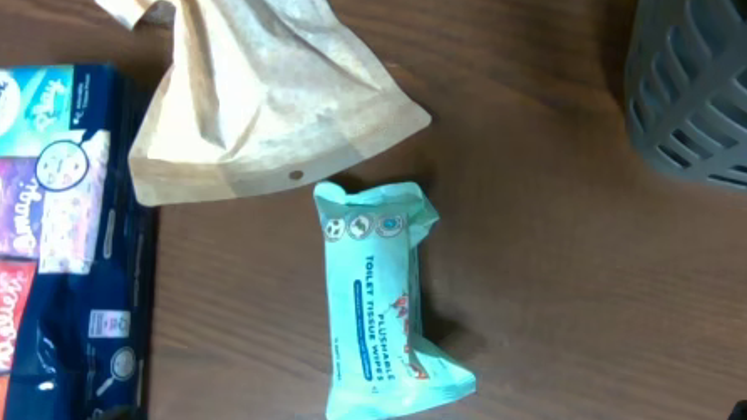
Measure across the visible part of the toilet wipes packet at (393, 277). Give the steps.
Actual span ≈ 11.8 cm
Endpoints: (388, 184), (401, 415)
Span in the image = √((401 - 388)² + (415 - 184)²) = 231 px
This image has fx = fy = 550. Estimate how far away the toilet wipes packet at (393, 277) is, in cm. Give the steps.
Distance = focal length × actual span / span in the image = 550 × 11.8 / 231 = 28.1 cm
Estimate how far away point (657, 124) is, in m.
0.248
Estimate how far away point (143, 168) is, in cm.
26.8
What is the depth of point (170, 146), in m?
0.279
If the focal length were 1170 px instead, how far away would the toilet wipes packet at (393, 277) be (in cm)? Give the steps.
Distance = focal length × actual span / span in the image = 1170 × 11.8 / 231 = 59.8 cm
